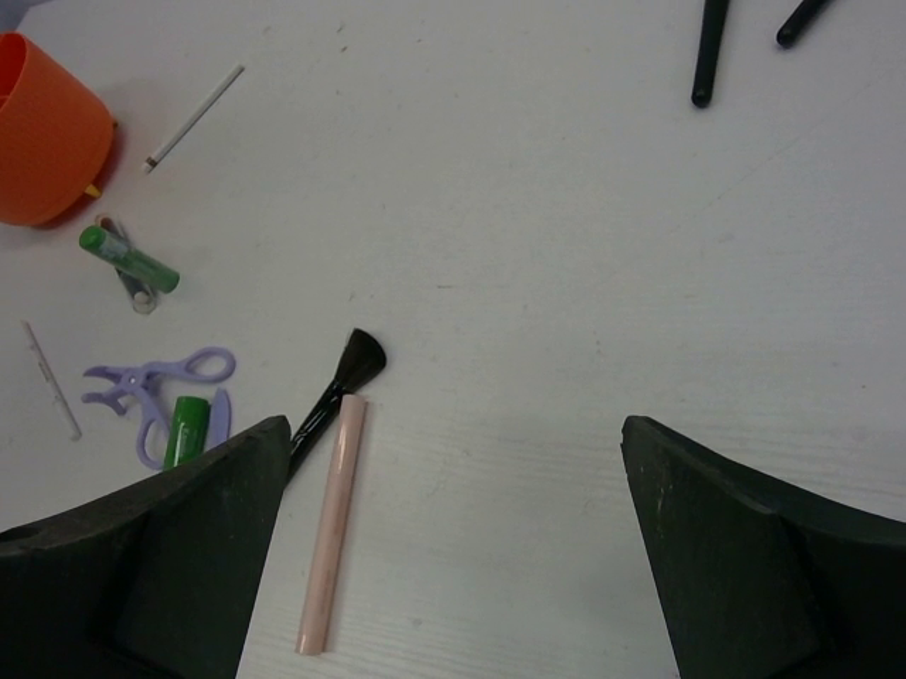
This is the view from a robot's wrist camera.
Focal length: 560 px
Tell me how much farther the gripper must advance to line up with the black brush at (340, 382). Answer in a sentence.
The forward offset of the black brush at (340, 382) from the gripper's fingertips along the gripper's axis is 11.2 centimetres.
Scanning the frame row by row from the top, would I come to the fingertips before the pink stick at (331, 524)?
Yes.
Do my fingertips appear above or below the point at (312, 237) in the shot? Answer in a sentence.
The fingertips appear below the point at (312, 237) in the shot.
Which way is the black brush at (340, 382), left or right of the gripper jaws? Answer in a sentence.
From the hand's current position, the black brush at (340, 382) is to the left.
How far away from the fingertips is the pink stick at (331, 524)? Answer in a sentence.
The distance separating the pink stick at (331, 524) from the fingertips is 16.3 centimetres.
